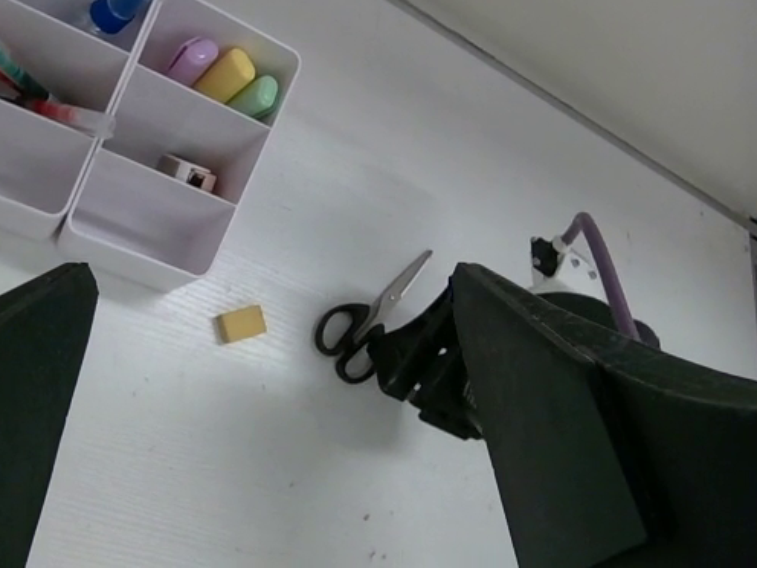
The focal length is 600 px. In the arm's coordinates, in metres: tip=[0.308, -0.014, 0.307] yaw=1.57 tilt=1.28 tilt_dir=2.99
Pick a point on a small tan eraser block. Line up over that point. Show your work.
Small tan eraser block: at (238, 324)
Going straight down, the gripper lands at: (85, 373)
Gap right in the image ≈ 0.105 m
Gap up in the image ≈ 0.039 m
Image right, in the arm's axes = (cos(yaw), sin(yaw)) = (cos(1.57), sin(1.57)) = (0.001, 1.000)
Image up, in the arm's axes = (-sin(yaw), cos(yaw)) = (-1.000, 0.001)
Move = gap right × image right + gap up × image up = 0.105 × (0.001, 1.000) + 0.039 × (-1.000, 0.001) = (-0.039, 0.105) m
New position = tip + move = (0.308, -0.014) + (-0.039, 0.105) = (0.269, 0.091) m
Distance to move = √((-0.039)² + 0.105²) = 0.112 m
Lined up before moving (within 0.02 m)? 0.112 ≥ 0.02, so no
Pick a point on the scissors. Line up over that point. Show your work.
Scissors: at (364, 316)
Going straight down, the gripper lands at: (85, 373)
Gap right in the image ≈ 0.219 m
Gap up in the image ≈ 0.054 m
Image right, in the arm's axes = (cos(yaw), sin(yaw)) = (cos(1.57), sin(1.57)) = (0.001, 1.000)
Image up, in the arm's axes = (-sin(yaw), cos(yaw)) = (-1.000, 0.001)
Move = gap right × image right + gap up × image up = 0.219 × (0.001, 1.000) + 0.054 × (-1.000, 0.001) = (-0.054, 0.219) m
New position = tip + move = (0.308, -0.014) + (-0.054, 0.219) = (0.254, 0.205) m
Distance to move = √((-0.054)² + 0.219²) = 0.226 m
Lined up before moving (within 0.02 m)? 0.226 ≥ 0.02, so no
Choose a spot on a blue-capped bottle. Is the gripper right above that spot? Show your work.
Blue-capped bottle: at (124, 3)
Going straight down, the gripper lands at: (85, 373)
Gap right in the image ≈ -0.020 m (as if seen from straight overhead; perspective puts the point's pixel right of the landing spot)
Gap up in the image ≈ 0.203 m
Image right, in the arm's axes = (cos(yaw), sin(yaw)) = (cos(1.57), sin(1.57)) = (0.001, 1.000)
Image up, in the arm's axes = (-sin(yaw), cos(yaw)) = (-1.000, 0.001)
Move = gap right × image right + gap up × image up = -0.020 × (0.001, 1.000) + 0.203 × (-1.000, 0.001) = (-0.203, -0.020) m
New position = tip + move = (0.308, -0.014) + (-0.203, -0.020) = (0.105, -0.034) m
Distance to move = √((-0.203)² + (-0.020)²) = 0.204 m
Lined up (within 0.02 m)? 0.204 ≥ 0.02, so no
